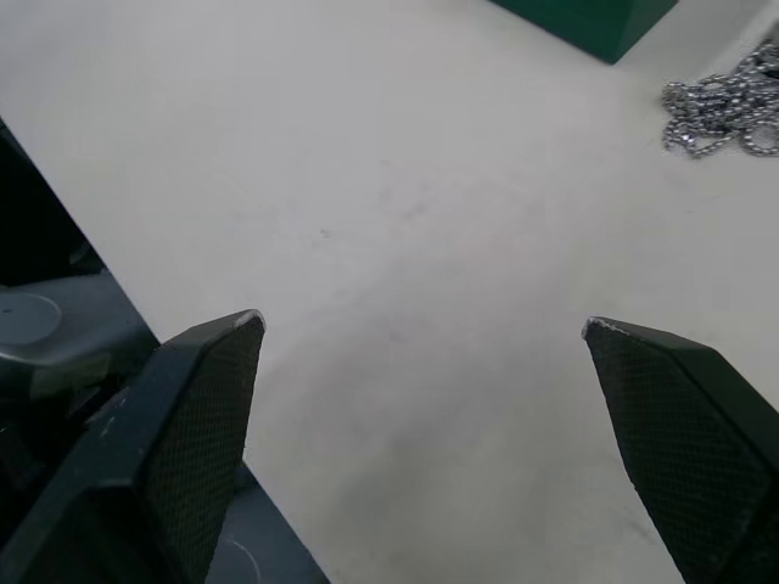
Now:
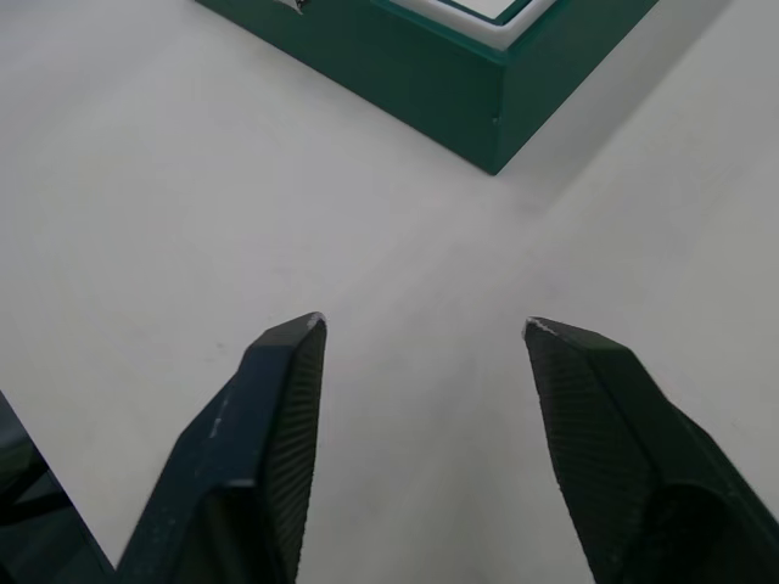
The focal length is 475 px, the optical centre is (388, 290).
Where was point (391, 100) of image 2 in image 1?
out of view
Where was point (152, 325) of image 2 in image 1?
[251, 208]
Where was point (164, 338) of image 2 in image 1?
[264, 220]
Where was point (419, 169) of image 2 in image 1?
[528, 59]
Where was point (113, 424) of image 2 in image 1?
[215, 299]
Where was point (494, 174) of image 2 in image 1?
[614, 63]
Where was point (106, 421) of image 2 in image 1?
[208, 296]
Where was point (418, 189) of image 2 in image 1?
[527, 78]
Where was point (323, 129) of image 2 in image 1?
[423, 21]
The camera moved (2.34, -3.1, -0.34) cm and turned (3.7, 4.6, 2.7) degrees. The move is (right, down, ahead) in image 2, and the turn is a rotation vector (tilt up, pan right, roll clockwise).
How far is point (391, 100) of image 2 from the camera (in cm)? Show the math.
In image 1: out of view, so can't triangulate
Estimated depth ≈ 20.2 cm
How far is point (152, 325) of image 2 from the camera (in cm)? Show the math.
In image 1: (251, 208)
Lens distortion: small
Corrected for the turn = (251, 208) rotated by (-3.7, -4.6, -2.7) degrees = (207, 245)
Parallax in y = 245 − 325 = -80 px
Pixels from centre = 245 − 290 = -45 px
Depth = (focal length × move down − pixels from centre × move ahead) / parallax = (475 × (-3.1) − (-45) × (-0.34)) / (-80) = (-1472.5 − 15.3) / (-80) = -1487.8 / (-80) = 18.6 cm
